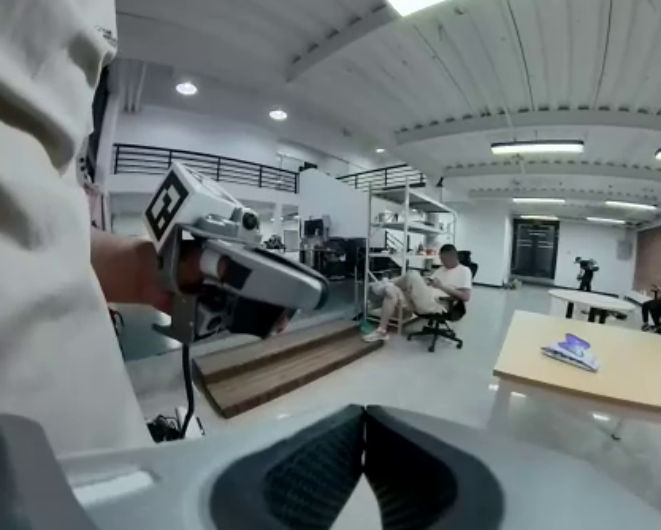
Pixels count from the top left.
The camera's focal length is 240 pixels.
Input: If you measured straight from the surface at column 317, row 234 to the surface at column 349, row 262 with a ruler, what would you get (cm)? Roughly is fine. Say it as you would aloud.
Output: two hundred twenty-five centimetres
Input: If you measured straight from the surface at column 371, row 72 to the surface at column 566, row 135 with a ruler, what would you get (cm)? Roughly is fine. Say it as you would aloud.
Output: two hundred ninety-eight centimetres
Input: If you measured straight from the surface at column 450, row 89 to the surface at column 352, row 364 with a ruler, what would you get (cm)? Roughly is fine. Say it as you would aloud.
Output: three hundred twenty-five centimetres
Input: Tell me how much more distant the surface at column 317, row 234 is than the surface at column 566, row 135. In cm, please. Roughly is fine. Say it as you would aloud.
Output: five hundred seventy-four centimetres
